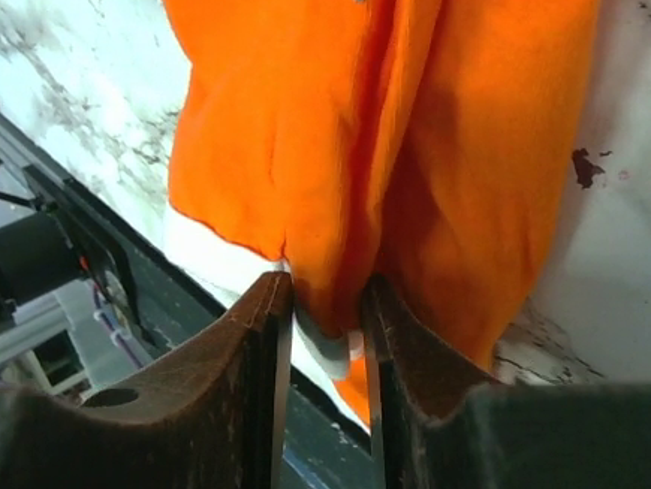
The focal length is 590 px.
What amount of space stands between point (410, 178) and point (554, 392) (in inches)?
3.30

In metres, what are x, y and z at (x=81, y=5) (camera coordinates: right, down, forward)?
(-0.111, -0.109, 0.263)

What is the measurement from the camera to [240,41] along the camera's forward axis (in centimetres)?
13.0

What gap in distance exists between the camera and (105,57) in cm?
26.8

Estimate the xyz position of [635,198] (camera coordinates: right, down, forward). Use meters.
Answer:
(0.054, -0.008, 0.100)

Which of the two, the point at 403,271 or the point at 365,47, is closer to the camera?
the point at 365,47

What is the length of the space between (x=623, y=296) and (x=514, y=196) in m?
0.03

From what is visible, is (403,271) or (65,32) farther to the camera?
(65,32)

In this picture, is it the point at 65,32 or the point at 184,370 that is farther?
the point at 65,32

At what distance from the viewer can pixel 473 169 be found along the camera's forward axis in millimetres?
103

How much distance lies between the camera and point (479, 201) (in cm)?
10.7

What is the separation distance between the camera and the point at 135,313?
0.44 m

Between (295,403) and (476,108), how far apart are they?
21.8 centimetres

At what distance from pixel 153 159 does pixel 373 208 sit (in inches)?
7.64

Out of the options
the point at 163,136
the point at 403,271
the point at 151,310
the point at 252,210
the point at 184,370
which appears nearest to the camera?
the point at 184,370

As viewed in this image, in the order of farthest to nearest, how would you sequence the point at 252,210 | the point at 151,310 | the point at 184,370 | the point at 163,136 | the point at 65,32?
the point at 151,310
the point at 65,32
the point at 163,136
the point at 252,210
the point at 184,370

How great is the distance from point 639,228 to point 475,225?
0.03 meters

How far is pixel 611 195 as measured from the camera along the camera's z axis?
10.3 cm

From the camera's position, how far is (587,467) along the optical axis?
0.03 metres

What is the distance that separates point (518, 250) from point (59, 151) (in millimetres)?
393

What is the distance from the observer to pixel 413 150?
0.11 metres

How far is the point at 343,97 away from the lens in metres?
0.10

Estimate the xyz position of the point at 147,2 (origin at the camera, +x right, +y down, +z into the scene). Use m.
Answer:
(-0.065, -0.088, 0.210)
